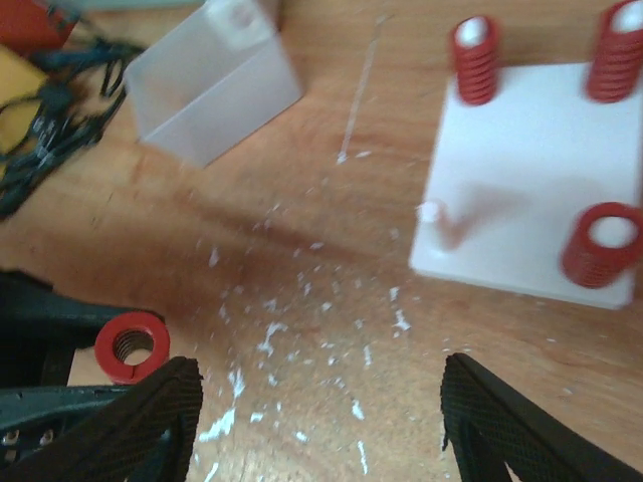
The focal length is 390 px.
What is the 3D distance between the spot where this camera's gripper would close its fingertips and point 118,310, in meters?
0.133

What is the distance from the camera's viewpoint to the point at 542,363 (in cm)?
22.5

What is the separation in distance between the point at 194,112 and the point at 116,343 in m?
0.219

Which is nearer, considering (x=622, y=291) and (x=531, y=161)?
(x=622, y=291)

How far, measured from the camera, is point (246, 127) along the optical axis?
36.7 centimetres

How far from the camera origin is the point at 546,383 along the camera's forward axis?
0.221 m

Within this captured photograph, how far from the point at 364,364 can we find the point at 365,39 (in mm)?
289

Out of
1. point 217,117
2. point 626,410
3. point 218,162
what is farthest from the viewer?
point 218,162

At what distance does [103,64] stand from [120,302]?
0.359 m

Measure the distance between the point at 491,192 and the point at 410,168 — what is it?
0.067m

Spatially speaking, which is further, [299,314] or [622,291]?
[299,314]

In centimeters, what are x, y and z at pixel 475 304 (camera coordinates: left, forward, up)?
(-10.1, 25.0, -4.2)

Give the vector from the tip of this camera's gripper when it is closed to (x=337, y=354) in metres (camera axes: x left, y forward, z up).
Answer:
(-0.012, 0.180, -0.049)

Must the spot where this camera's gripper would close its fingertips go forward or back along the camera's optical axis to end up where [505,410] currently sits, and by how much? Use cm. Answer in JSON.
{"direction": "back", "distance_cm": 3.0}

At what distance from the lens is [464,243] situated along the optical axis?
0.824 ft

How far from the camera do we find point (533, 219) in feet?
0.783

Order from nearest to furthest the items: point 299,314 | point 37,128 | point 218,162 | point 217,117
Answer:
1. point 299,314
2. point 217,117
3. point 218,162
4. point 37,128

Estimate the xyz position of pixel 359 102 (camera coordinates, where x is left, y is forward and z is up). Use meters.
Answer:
(-0.036, 0.342, 0.119)

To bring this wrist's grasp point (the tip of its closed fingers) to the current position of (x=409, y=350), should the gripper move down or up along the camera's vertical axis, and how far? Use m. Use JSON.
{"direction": "down", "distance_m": 0.041}

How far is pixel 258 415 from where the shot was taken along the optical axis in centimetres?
28.4

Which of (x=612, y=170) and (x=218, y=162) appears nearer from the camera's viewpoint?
(x=612, y=170)

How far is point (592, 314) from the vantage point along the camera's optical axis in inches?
8.76

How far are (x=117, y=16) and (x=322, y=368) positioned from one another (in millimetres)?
602

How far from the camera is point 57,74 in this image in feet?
1.786

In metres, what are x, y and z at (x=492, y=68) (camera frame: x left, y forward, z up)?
(-0.114, 0.252, 0.111)

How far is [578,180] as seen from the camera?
23.5cm

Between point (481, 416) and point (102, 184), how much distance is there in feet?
1.595
